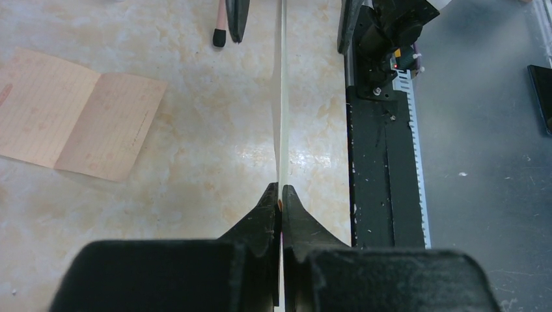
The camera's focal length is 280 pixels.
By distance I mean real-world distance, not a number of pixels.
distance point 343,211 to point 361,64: 25.9 centimetres
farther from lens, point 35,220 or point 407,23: point 407,23
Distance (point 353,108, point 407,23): 14.5 centimetres
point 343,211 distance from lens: 41.8 centimetres
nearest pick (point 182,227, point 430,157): point 182,227
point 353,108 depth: 47.2 centimetres
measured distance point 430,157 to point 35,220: 56.7 centimetres
